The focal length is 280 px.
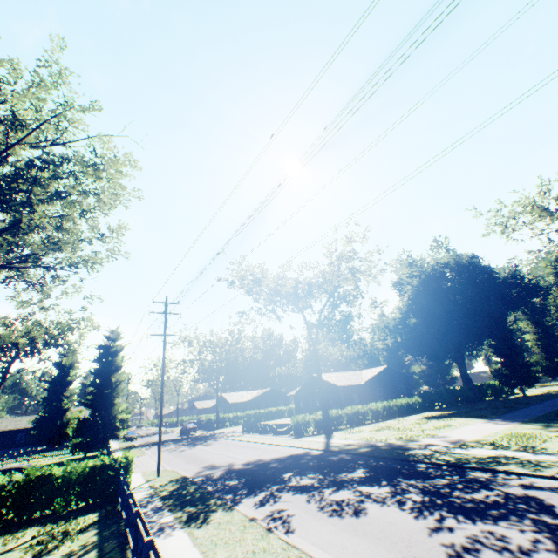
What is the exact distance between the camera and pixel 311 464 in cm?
1589

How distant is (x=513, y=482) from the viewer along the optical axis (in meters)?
9.66

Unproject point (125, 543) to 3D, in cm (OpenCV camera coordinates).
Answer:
(-476, 824, 869)

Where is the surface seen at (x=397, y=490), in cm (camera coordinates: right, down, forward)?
(434, 777, 1026)

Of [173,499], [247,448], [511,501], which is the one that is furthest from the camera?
[247,448]

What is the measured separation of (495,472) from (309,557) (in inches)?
351

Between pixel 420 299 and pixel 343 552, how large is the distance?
126 feet

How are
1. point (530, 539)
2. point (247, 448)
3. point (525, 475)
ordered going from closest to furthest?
1. point (530, 539)
2. point (525, 475)
3. point (247, 448)

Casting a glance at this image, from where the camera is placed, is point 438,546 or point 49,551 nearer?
point 438,546

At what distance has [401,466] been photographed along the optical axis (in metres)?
13.2

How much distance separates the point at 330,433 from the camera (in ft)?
87.6

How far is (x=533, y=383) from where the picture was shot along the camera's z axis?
4156cm

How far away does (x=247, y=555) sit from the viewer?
6.89 m

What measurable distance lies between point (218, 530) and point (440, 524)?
6361 mm

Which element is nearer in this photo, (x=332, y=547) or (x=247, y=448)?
(x=332, y=547)

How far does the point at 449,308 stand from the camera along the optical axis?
4394cm

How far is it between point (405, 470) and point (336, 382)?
28206 millimetres

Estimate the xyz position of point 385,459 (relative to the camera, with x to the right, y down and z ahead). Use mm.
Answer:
(5694, 9646, 14875)

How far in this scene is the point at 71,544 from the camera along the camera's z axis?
29.4 feet

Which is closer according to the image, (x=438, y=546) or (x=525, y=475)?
(x=438, y=546)

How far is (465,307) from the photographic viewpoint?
4388cm

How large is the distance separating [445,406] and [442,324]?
11441 millimetres

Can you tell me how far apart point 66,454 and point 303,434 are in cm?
3647
